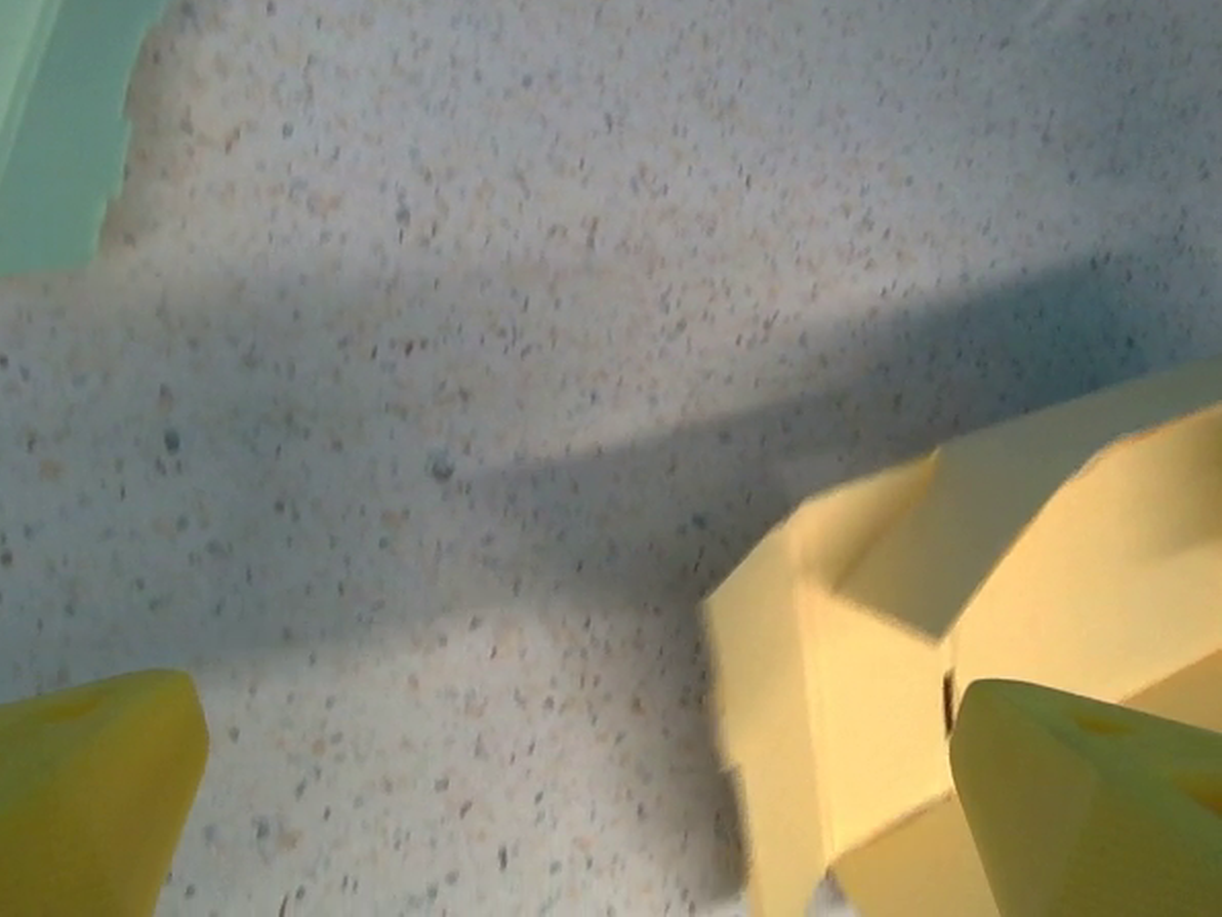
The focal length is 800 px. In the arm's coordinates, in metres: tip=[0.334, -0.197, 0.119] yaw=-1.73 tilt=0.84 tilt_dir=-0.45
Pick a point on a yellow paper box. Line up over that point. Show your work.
Yellow paper box: pixel (1046, 552)
Spot straight below the gripper: (442, 703)
Error right in the picture: about 0.170 m
Error up in the picture: about 0.043 m
Picture right, in the arm's axes = (cos(yaw), sin(yaw)) = (cos(-1.73), sin(-1.73)) = (-0.159, -0.987)
Picture up, in the arm's axes = (-sin(yaw), cos(yaw)) = (0.987, -0.159)
Move = error right * picture right + error up * picture up = 0.170 * (-0.159, -0.987) + 0.043 * (0.987, -0.159) = (0.015, -0.175) m
Target = tip + move = (0.334, -0.197) + (0.015, -0.175) = (0.349, -0.372) m
Length of the move = sqrt(0.015^2 + (-0.175)^2) = 0.176 m
Lined up before moving (within 0.02 m)? 0.176 >= 0.02, so no
